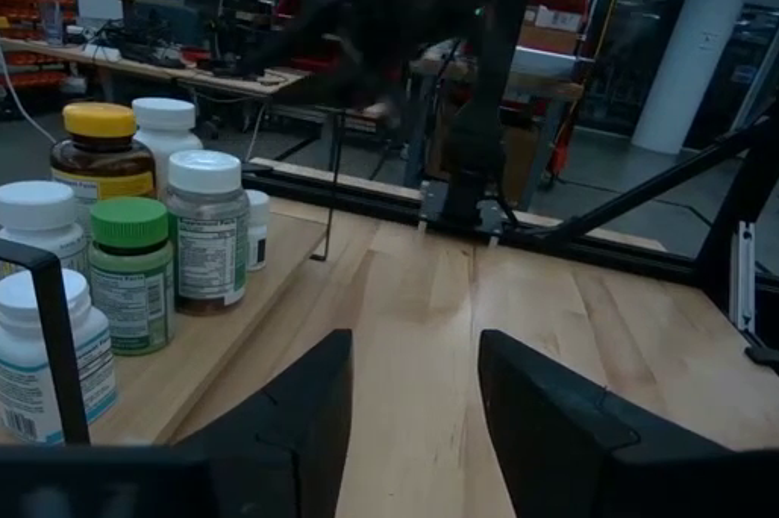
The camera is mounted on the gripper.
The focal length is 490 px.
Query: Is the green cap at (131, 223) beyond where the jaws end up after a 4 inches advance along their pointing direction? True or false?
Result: True
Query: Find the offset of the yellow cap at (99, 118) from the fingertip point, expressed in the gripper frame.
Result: 8.5 inches to the left, 1.5 inches up and 10.8 inches forward to reach the yellow cap at (99, 118).
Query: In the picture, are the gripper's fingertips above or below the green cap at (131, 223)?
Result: In the picture, the gripper's fingertips are below the green cap at (131, 223).
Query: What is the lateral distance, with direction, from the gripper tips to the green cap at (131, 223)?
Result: My estimate is 6.3 inches to the left.
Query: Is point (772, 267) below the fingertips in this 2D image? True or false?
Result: False.
